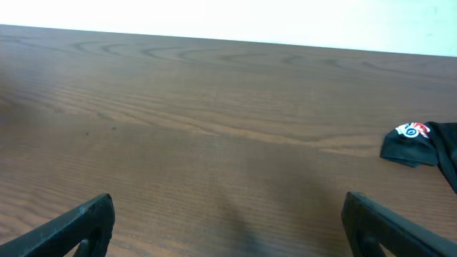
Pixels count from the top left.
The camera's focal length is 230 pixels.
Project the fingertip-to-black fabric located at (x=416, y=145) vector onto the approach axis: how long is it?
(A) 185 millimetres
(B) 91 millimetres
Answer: A
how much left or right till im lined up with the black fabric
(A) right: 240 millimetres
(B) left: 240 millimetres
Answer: A
